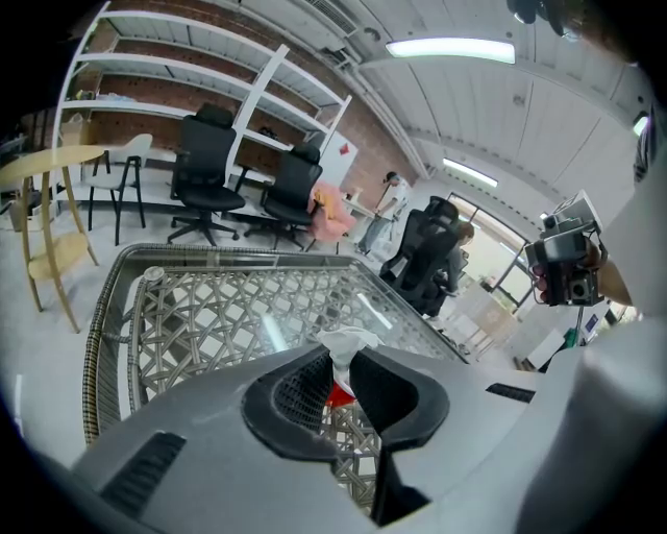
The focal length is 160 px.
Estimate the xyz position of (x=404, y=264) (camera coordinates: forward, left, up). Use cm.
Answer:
(115.8, -50.8, 2.1)

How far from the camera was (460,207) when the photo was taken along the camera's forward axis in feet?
12.66

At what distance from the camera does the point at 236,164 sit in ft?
5.41

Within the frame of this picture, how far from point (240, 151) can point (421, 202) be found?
484.3 centimetres

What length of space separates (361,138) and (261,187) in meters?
2.09

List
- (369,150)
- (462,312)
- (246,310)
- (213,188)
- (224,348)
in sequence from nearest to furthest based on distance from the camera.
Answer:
(224,348) → (246,310) → (213,188) → (462,312) → (369,150)

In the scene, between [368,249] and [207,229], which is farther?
[368,249]

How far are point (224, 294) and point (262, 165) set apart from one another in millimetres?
2395

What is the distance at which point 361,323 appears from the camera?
1.049 feet

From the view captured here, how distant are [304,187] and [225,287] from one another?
5.717 ft

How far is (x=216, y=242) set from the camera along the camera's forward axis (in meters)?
1.21

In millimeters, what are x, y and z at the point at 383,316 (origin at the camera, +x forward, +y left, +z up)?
(379, -111, -125)

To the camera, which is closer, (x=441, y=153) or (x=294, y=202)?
(x=294, y=202)

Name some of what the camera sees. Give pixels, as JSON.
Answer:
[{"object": "straw", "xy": [343, 341]}]

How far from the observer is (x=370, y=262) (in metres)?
2.84

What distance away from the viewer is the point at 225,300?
0.21 m

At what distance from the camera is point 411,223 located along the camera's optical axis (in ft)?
3.88

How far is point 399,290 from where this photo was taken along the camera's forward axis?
118.7 centimetres
